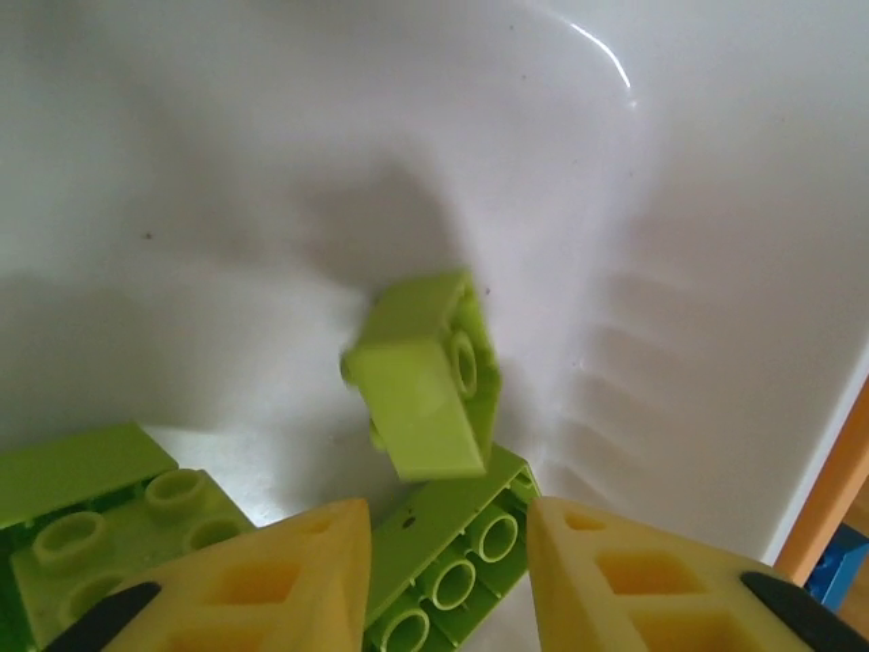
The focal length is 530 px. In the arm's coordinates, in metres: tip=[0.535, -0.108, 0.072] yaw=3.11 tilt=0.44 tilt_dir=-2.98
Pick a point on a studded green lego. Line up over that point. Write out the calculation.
Studded green lego: at (421, 363)
Spot straight below the gripper: (415, 470)
Gap right in the picture ≈ 0.001 m
Gap up in the picture ≈ 0.025 m
Picture right, in the arm's axes = (cos(yaw), sin(yaw)) = (cos(3.11), sin(3.11)) = (-1.000, 0.032)
Picture up, in the arm's axes = (-sin(yaw), cos(yaw)) = (-0.032, -1.000)
Move = gap right × picture right + gap up × picture up = 0.001 × (-1.000, 0.032) + 0.025 × (-0.032, -1.000) = (-0.002, -0.025) m
Target = tip + move = (0.535, -0.108) + (-0.002, -0.025) = (0.533, -0.133) m
Distance to move = √((-0.002)² + (-0.025)²) = 0.025 m
Lined up before the move (within 0.02 m)? 0.025 ≥ 0.02, so no
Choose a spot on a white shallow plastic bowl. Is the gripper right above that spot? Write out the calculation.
White shallow plastic bowl: at (644, 170)
Spot straight below the gripper: (415, 470)
Gap right in the picture ≈ 0.075 m
Gap up in the picture ≈ 0.053 m
Picture right, in the arm's axes = (cos(yaw), sin(yaw)) = (cos(3.11), sin(3.11)) = (-1.000, 0.032)
Picture up, in the arm's axes = (-sin(yaw), cos(yaw)) = (-0.032, -1.000)
Move = gap right × picture right + gap up × picture up = 0.075 × (-1.000, 0.032) + 0.053 × (-0.032, -1.000) = (-0.077, -0.051) m
Target = tip + move = (0.535, -0.108) + (-0.077, -0.051) = (0.458, -0.159) m
Distance to move = √((-0.077)² + (-0.051)²) = 0.092 m
Lined up (within 0.02 m)? 0.092 ≥ 0.02, so no
